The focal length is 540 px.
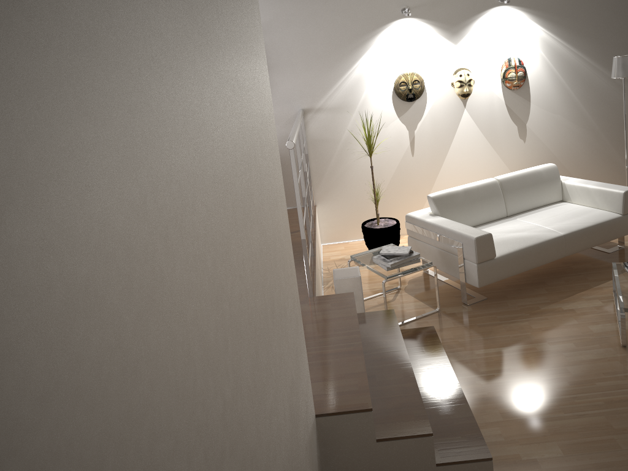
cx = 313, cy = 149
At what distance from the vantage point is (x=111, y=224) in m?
0.47

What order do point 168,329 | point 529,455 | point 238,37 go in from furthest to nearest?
point 529,455, point 238,37, point 168,329

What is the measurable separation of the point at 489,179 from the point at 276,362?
3.85 m

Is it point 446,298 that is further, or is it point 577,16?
point 577,16

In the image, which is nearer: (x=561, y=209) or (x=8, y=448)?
(x=8, y=448)

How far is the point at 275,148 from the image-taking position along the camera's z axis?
2.03 m

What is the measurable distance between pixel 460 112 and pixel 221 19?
4.80m

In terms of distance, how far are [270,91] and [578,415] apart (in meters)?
2.32

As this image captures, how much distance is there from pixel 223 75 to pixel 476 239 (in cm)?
319

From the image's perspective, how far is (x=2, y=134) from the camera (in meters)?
0.32

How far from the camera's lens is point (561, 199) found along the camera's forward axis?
16.6ft

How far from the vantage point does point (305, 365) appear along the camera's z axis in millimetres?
2171

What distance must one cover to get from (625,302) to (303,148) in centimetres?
274

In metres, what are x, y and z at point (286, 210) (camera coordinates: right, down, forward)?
(-0.11, 0.24, 2.14)

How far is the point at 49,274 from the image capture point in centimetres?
36

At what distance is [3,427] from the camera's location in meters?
0.29

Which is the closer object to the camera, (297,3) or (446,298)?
(446,298)

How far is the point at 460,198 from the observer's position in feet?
15.1

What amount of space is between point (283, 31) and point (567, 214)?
10.5 feet

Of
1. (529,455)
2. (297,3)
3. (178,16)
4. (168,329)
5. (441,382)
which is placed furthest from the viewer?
(297,3)

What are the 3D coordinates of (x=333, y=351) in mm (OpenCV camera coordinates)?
(105, 1064, 2828)

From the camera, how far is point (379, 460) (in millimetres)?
2373

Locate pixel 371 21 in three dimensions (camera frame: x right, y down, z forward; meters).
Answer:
(0.59, -1.31, 5.49)
